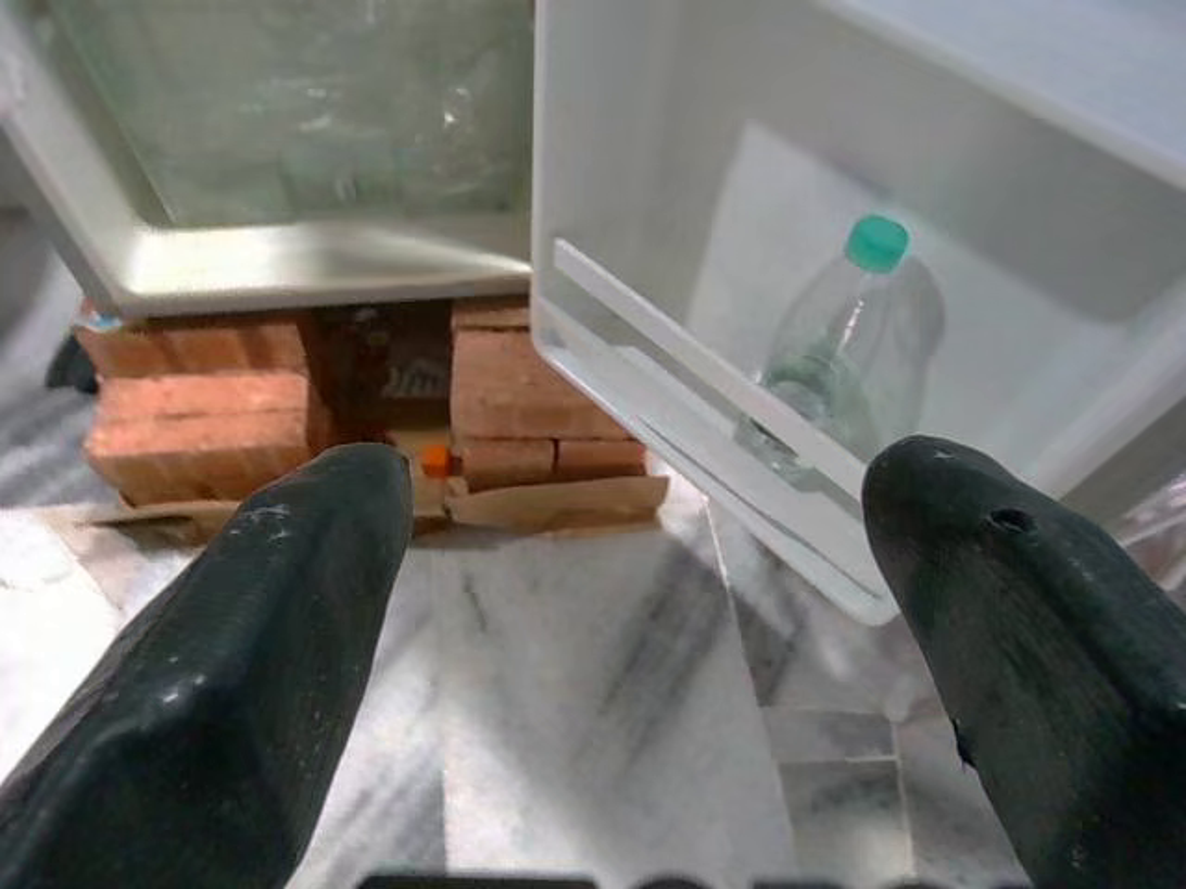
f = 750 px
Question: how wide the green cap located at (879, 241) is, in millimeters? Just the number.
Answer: 29

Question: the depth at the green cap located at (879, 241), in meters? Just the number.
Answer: 0.384

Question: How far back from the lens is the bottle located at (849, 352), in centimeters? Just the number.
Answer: 44.7

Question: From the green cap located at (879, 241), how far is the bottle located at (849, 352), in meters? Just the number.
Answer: 0.080

